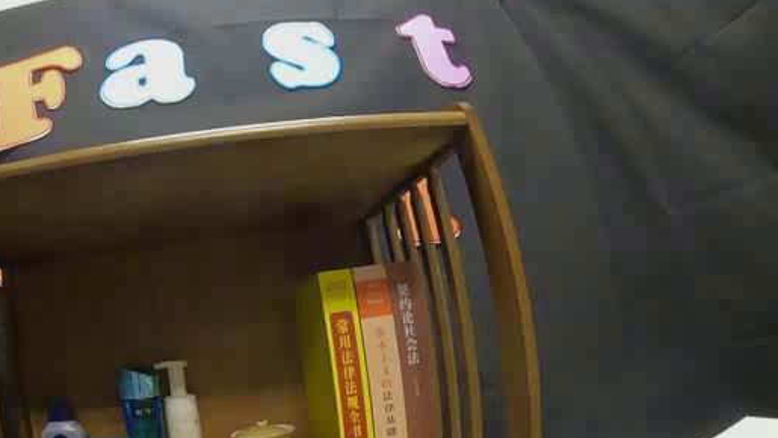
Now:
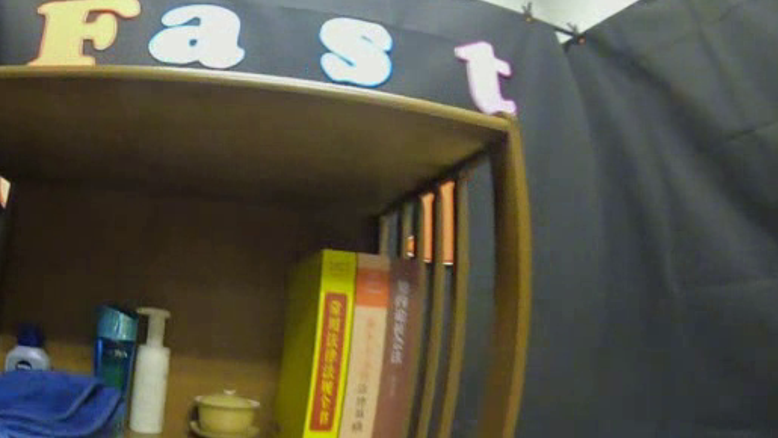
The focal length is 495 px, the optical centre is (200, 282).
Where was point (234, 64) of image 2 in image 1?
[187, 96]
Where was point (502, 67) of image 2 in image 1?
[445, 34]
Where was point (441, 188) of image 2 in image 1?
[416, 184]
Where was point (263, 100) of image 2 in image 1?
[220, 152]
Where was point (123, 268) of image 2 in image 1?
[129, 328]
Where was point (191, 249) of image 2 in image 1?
[191, 293]
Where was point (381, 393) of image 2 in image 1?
[408, 398]
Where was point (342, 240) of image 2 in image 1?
[334, 256]
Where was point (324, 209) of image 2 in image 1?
[309, 226]
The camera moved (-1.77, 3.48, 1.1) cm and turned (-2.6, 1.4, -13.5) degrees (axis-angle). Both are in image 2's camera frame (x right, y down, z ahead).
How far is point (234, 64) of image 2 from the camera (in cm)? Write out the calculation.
Match in image 1: (187, 96)
Lens distortion: too large to triangulate
Estimated depth ≈ 106.3 cm
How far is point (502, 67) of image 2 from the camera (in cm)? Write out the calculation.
Match in image 1: (445, 34)
Lens distortion: too large to triangulate
Estimated depth ≈ 108.6 cm
